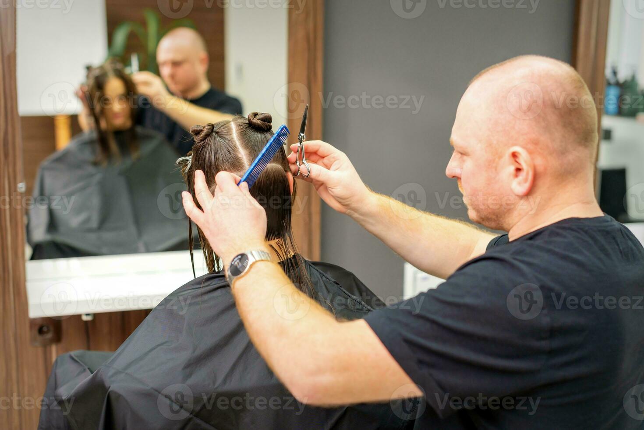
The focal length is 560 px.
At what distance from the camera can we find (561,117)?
1131mm

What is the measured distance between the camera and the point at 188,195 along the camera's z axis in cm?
133

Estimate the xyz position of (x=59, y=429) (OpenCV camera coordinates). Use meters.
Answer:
(-0.75, 0.61, 1.61)

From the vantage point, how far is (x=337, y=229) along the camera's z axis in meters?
2.57

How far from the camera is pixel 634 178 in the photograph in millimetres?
2830

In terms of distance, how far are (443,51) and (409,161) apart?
1.67 feet

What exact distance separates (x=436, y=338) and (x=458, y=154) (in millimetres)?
463

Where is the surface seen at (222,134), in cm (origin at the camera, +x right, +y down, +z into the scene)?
(-27, -22, 154)

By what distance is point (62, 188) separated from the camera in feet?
7.41

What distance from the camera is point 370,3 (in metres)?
2.41

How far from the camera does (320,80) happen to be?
7.80 ft

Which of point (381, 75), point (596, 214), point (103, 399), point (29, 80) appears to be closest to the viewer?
point (596, 214)

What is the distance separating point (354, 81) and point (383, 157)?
36cm

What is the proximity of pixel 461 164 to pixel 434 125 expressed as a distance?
135cm

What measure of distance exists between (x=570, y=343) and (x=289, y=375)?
0.52m

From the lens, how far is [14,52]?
2057mm

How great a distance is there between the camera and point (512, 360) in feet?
3.38

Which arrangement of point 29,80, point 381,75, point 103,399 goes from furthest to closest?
point 381,75, point 29,80, point 103,399

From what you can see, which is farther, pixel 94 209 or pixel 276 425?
pixel 94 209

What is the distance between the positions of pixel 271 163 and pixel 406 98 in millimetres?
1159

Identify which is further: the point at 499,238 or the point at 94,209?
the point at 94,209

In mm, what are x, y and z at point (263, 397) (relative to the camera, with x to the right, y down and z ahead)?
(-147, 454, 1407)

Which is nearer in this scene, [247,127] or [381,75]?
[247,127]
